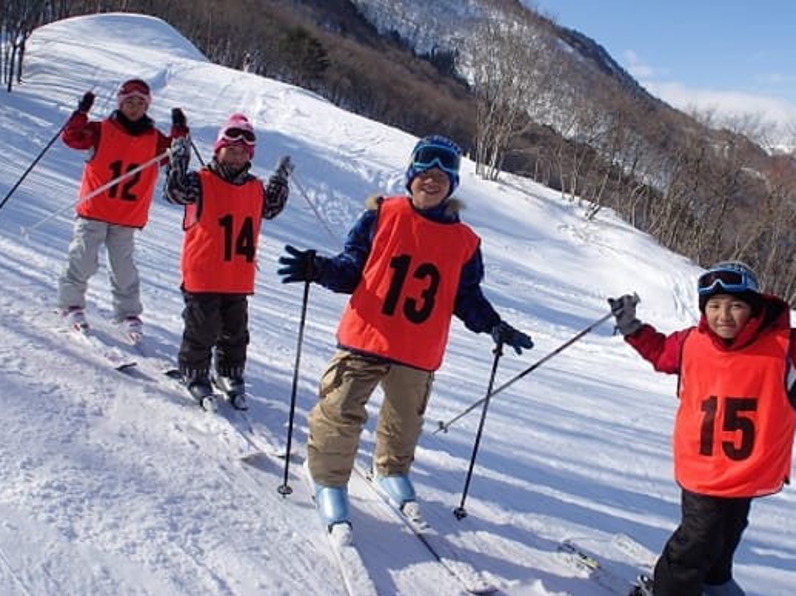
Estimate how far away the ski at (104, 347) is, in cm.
418.4
